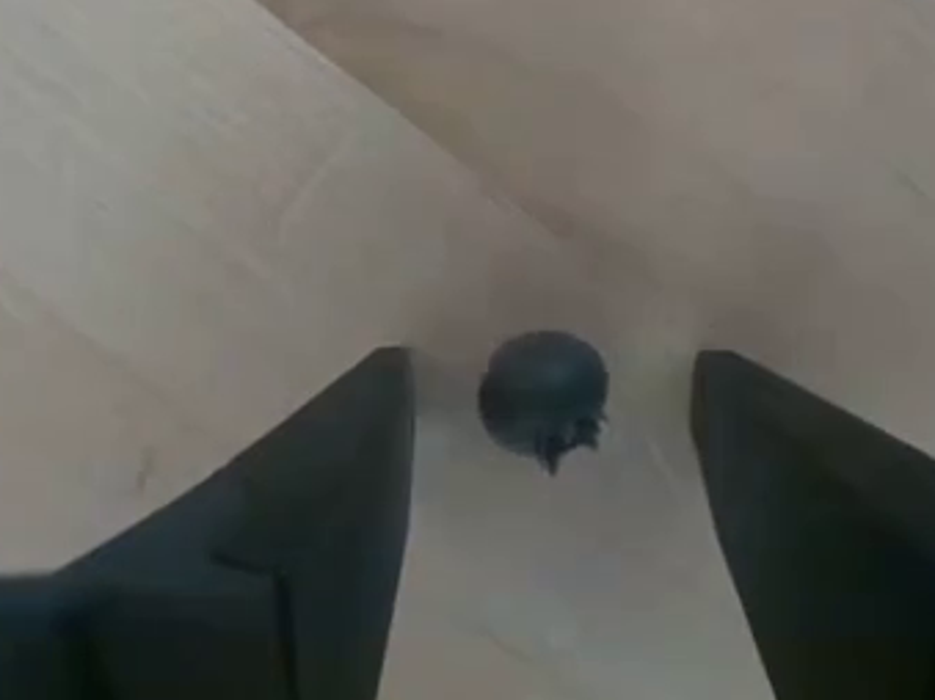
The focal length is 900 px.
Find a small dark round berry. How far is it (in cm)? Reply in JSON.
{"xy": [544, 395], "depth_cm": 10.0}
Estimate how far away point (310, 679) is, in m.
0.065
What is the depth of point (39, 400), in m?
0.112
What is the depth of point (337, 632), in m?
0.071
